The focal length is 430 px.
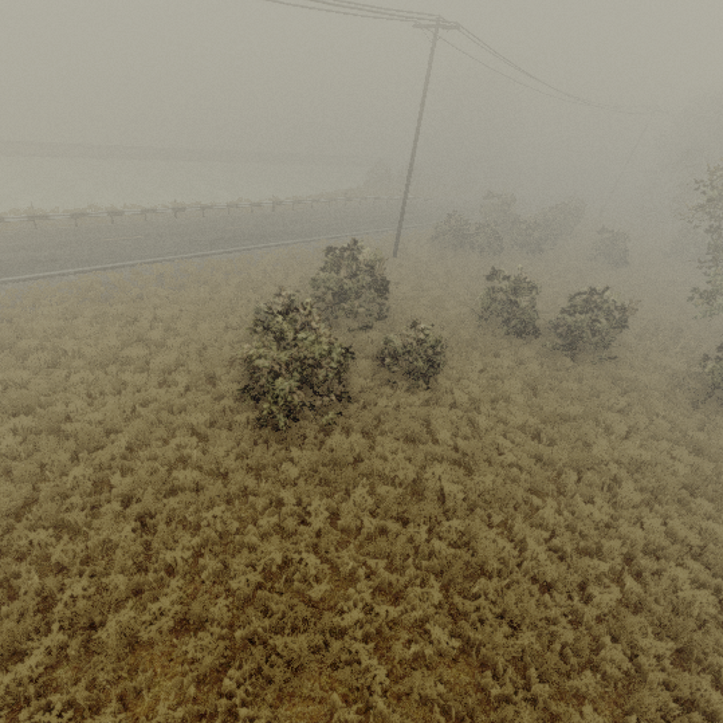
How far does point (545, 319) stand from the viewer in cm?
2108

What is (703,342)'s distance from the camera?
21.1 meters

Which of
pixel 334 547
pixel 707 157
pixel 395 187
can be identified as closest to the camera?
pixel 334 547

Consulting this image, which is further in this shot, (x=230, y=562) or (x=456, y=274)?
(x=456, y=274)

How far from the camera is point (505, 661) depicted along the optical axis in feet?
23.6

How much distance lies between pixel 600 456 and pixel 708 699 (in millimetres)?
6079

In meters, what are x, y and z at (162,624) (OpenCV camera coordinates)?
(-3.43, 4.56, 7.33)

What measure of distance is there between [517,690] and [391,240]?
90.6 feet

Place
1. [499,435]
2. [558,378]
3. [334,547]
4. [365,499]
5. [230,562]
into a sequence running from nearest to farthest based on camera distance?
[230,562]
[334,547]
[365,499]
[499,435]
[558,378]

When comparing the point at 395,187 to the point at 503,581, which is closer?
the point at 503,581

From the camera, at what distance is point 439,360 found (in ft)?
48.9

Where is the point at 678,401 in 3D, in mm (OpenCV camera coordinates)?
(11577, 1485, 15592)

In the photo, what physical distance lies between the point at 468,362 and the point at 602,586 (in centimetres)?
904

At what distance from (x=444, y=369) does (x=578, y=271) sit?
1950 cm

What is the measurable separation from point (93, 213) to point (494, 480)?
88.4 feet

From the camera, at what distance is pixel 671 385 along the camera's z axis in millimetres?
16760

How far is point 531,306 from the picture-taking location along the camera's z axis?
17.8m

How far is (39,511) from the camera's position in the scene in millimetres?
8664

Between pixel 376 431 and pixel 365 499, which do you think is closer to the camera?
pixel 365 499

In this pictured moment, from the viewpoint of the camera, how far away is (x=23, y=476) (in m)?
9.50
